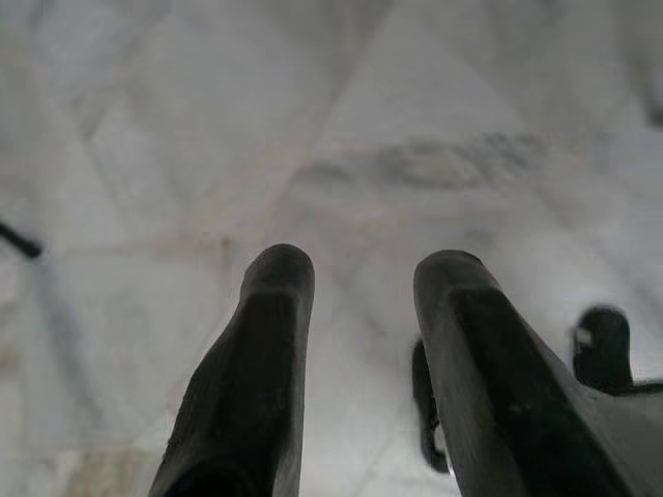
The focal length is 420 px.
**how far away is the surface at (430,141) from the camera in this shot
Reply in plain English.**
Roughly 63.8 cm from the viewpoint.

**Could you estimate how far the surface at (96,33) is from the camera? Reply in plain English.**
Maybe 83.5 cm.

**Need depth of the surface at (343,464) from the camera. Reply in plain English.**
61.8 cm, roughly.

**Is the camera closer to the surface at (103,95) than to the surface at (381,463)? Reply YES or NO.**
NO

**Which is nearest the camera out of the surface at (289,39) and the surface at (111,371)? Reply in plain English.**
It looks like the surface at (111,371) is nearer.

**So how far is the surface at (103,95) from the surface at (96,33)? Reply in plain English.**
I'd say 13.2 cm.

